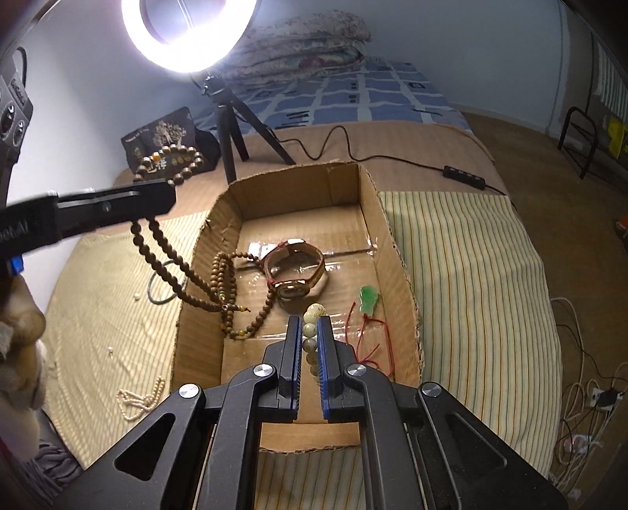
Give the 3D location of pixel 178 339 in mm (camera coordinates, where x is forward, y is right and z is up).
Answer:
(163, -104, -62)

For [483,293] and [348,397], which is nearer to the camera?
[348,397]

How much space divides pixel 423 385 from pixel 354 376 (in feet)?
0.08

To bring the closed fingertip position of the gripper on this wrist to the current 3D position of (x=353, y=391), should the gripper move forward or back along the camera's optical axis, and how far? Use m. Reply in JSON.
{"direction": "back", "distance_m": 0.056}

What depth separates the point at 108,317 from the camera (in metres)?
0.27

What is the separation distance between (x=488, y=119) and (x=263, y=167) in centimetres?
156.9

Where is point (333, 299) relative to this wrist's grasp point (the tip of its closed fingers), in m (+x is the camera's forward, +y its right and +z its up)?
(0.092, 0.021, 0.000)

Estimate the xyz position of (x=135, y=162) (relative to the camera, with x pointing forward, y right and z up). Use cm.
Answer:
(42.0, -40.5, 22.9)

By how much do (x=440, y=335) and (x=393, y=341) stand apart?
0.05 metres

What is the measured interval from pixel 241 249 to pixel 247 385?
223mm

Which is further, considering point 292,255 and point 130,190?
point 292,255

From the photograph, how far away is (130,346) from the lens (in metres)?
0.23

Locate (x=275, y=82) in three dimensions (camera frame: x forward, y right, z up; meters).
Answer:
(0.848, -0.149, 0.784)

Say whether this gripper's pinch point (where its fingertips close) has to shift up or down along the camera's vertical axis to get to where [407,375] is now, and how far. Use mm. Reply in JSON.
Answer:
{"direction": "down", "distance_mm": 41}

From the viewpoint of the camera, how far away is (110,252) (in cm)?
35.6

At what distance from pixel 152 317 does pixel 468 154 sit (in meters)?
0.55

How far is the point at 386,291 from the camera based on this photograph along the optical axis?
0.20m

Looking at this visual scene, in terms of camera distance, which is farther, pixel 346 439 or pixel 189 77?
pixel 189 77

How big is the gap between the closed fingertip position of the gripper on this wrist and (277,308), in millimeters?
103

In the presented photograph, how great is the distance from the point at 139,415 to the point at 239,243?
0.25 metres

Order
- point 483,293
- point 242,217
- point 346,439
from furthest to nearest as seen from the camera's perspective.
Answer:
point 242,217 > point 483,293 > point 346,439

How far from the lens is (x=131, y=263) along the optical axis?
1.065 ft

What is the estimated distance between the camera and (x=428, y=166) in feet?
1.04

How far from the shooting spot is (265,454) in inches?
6.00

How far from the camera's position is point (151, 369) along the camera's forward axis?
0.21m

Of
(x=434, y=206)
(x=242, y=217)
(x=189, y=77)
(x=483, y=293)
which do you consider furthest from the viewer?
(x=189, y=77)

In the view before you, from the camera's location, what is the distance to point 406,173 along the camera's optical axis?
317mm
